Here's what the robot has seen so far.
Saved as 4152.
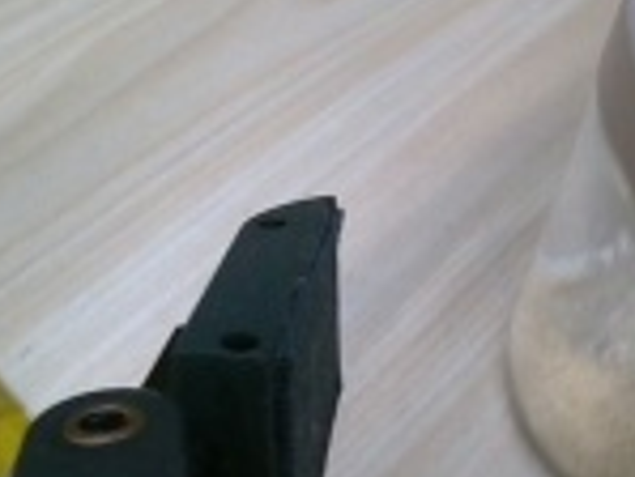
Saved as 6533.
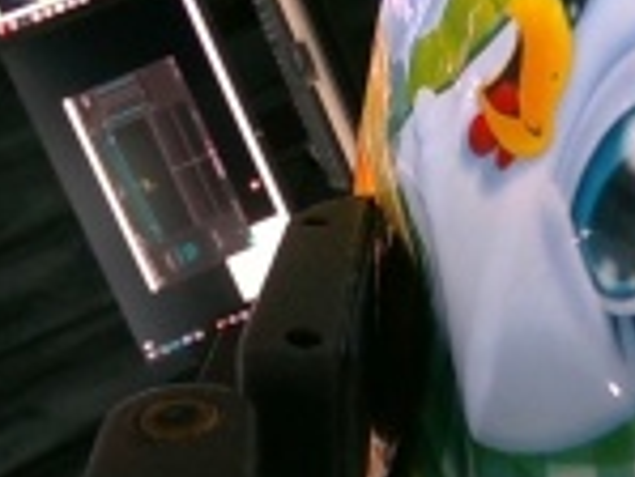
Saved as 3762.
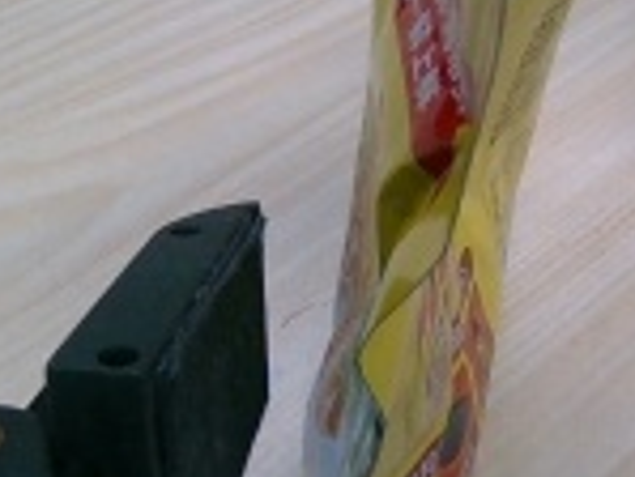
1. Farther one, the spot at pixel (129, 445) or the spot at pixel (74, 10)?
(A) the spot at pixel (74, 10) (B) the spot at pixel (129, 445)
(A) the spot at pixel (74, 10)
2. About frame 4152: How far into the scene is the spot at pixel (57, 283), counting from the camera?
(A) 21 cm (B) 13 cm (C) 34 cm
(A) 21 cm
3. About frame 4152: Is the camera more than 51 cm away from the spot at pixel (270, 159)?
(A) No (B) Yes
(A) No
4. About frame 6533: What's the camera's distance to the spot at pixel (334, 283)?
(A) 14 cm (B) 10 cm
(B) 10 cm
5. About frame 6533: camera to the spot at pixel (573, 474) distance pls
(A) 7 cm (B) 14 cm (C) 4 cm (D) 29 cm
(A) 7 cm
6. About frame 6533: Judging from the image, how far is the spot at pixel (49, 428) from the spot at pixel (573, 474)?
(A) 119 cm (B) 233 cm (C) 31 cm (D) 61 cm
(B) 233 cm
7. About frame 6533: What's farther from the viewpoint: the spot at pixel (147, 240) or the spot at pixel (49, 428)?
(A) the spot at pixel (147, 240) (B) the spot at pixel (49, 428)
(B) the spot at pixel (49, 428)
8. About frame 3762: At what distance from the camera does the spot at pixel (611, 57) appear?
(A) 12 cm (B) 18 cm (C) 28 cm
(C) 28 cm
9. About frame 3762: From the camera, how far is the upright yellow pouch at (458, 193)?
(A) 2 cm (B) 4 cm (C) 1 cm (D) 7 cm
(D) 7 cm
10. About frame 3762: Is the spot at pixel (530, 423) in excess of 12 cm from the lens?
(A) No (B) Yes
(B) Yes
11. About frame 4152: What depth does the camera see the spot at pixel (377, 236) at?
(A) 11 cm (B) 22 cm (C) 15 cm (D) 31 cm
(B) 22 cm
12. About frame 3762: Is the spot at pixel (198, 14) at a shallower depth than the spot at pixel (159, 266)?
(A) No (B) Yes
(A) No
